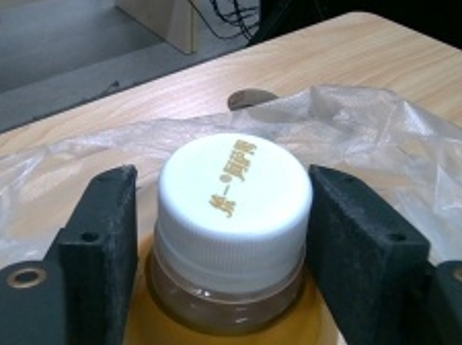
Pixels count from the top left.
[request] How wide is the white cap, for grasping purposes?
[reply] 1.0 inches.
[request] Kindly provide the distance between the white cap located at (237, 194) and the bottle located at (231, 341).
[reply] 1.1 inches.
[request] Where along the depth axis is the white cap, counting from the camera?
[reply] 2.9 inches.
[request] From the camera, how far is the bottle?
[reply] 3.1 inches.
